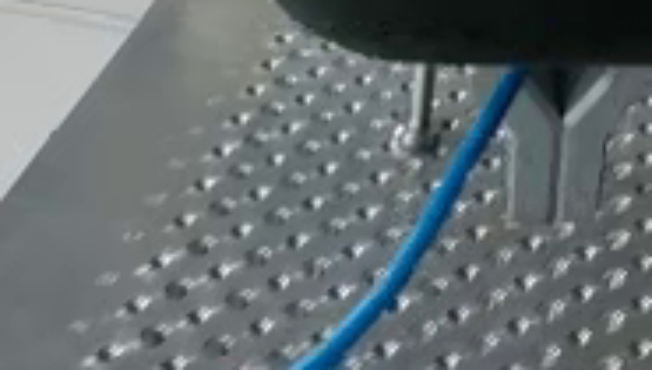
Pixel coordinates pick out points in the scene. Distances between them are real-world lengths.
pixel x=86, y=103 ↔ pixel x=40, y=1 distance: 1.34 m
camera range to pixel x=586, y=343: 0.34 m
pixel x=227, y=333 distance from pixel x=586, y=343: 0.11 m
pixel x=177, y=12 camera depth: 0.48 m
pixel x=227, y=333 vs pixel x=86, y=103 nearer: pixel x=227, y=333
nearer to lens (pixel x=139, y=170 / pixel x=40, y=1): pixel x=139, y=170
